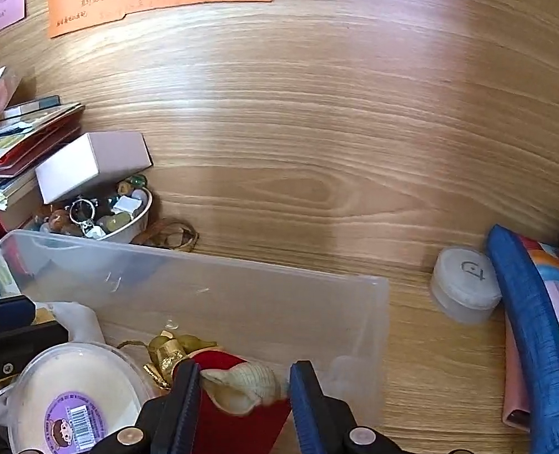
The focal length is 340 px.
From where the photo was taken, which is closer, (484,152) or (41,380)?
(41,380)

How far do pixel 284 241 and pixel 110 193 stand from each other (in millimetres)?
155

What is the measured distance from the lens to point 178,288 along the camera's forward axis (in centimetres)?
18.5

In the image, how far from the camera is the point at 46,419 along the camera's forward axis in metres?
0.090

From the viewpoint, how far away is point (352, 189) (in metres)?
0.271

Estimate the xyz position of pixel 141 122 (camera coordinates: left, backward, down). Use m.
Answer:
(0.116, -0.274, -0.095)

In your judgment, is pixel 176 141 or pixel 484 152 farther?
pixel 176 141

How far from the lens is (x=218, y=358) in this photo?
0.157 metres

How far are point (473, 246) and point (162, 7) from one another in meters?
0.318

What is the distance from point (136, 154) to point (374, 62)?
200 millimetres

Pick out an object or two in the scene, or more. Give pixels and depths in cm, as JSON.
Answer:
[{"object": "tan seashell", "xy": [245, 391], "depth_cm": 10.9}, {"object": "red box", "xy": [236, 440], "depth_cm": 12.6}, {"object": "white jar", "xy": [464, 284], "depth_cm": 23.5}, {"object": "round white tub", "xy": [75, 407], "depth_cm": 9.3}]

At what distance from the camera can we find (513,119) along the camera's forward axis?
210mm

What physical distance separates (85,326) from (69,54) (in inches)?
9.68

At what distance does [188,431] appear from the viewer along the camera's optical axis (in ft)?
0.251

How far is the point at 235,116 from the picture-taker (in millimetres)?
260

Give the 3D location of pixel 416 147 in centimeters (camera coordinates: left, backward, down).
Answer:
(-10.4, -24.3, -6.3)

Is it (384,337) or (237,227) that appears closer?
(384,337)

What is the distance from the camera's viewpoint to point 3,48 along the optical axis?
24.1 cm
